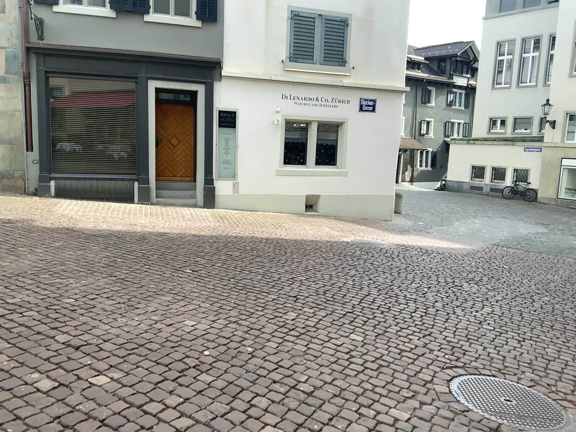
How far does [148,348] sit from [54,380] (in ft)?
2.17

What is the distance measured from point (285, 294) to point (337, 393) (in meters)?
2.05

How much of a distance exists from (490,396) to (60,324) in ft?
9.84

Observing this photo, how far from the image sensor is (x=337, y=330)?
4.03 m

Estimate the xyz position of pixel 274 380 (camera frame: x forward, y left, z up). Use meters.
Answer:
(2.98, 0.05, -1.02)

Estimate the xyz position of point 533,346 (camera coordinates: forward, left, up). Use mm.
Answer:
(4207, -2192, -1143)

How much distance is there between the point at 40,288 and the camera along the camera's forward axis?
4.16m

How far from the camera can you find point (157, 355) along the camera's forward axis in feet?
10.2

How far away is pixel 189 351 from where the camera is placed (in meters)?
3.23

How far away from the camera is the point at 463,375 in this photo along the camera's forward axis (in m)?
3.45

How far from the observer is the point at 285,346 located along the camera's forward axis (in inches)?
140

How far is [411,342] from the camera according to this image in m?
3.98

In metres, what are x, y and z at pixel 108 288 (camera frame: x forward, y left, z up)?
(4.38, 1.60, -0.66)

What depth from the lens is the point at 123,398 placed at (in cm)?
255

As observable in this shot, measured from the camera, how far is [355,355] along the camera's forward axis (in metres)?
3.55
